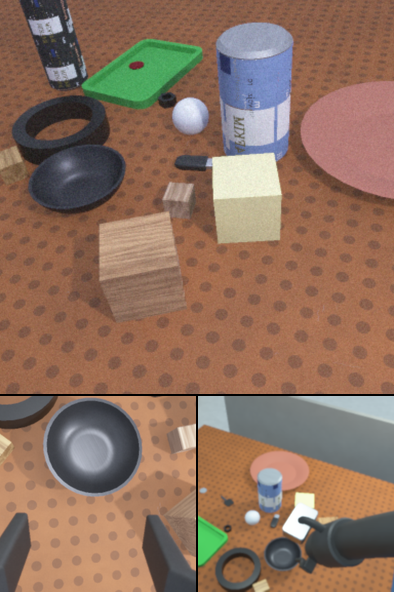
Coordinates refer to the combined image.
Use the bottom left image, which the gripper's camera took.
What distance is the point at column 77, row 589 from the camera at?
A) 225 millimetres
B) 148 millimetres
A
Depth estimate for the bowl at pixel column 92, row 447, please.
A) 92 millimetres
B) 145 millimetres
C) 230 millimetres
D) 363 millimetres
C
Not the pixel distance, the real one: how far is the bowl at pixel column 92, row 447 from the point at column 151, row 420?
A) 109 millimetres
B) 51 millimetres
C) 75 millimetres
C
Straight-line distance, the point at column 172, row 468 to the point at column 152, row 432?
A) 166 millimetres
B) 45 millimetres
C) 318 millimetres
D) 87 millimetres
B
